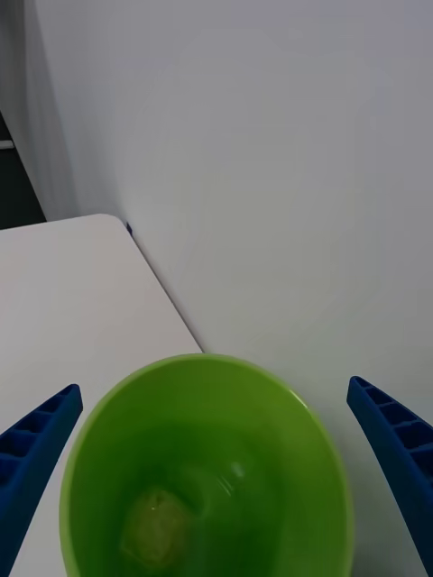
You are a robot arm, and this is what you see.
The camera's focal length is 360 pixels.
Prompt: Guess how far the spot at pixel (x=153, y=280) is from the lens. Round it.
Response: About 0.59 m.

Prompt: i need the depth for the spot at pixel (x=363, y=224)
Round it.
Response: About 0.25 m.

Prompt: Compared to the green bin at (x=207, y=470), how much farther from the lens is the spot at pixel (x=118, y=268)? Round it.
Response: About 0.26 m.

